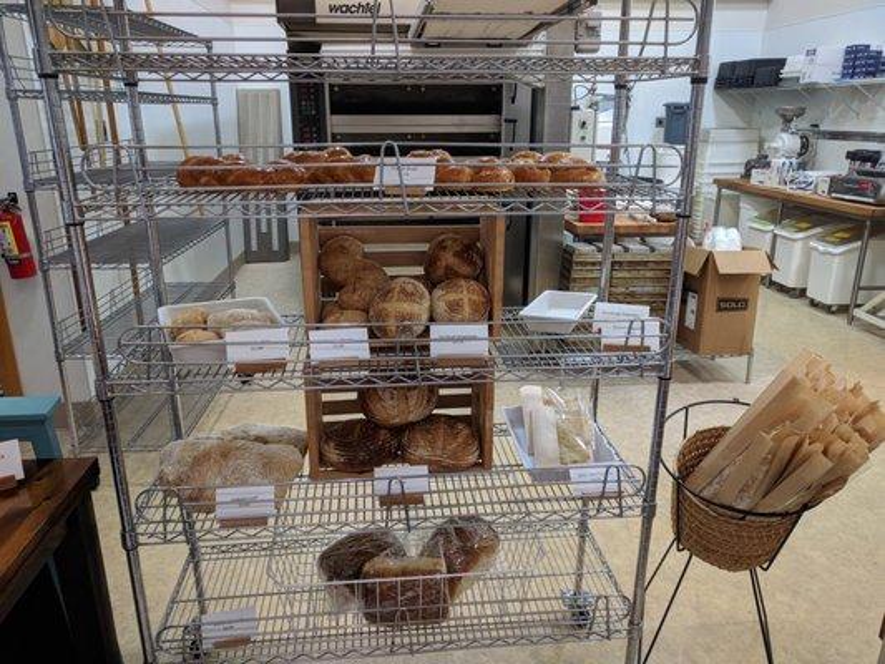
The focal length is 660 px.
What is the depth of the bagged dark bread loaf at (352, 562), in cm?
158.3
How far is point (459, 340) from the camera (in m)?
1.297
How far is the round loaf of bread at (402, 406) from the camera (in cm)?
147.0
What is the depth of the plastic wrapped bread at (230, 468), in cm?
142.3
